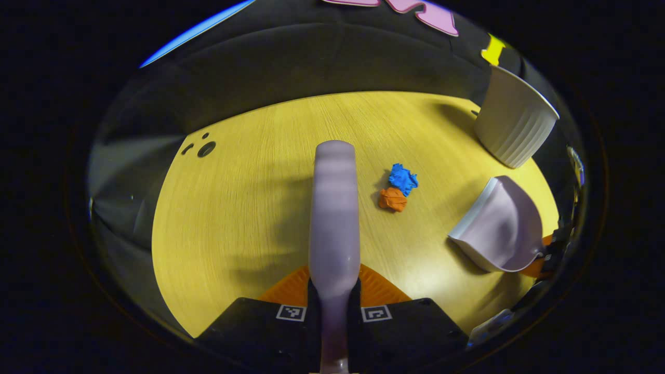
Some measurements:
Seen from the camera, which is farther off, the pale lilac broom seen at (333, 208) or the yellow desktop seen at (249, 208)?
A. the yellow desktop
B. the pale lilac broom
A. the yellow desktop
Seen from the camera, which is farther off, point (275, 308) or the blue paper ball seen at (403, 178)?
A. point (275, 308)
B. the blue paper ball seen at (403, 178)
B. the blue paper ball seen at (403, 178)
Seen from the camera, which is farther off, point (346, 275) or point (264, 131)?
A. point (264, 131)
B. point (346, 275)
A. point (264, 131)
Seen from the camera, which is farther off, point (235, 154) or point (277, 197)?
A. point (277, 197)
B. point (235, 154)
B. point (235, 154)
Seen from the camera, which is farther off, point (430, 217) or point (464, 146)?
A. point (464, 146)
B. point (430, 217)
A. point (464, 146)
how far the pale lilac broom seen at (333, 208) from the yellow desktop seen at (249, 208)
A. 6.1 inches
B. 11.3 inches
A. 6.1 inches
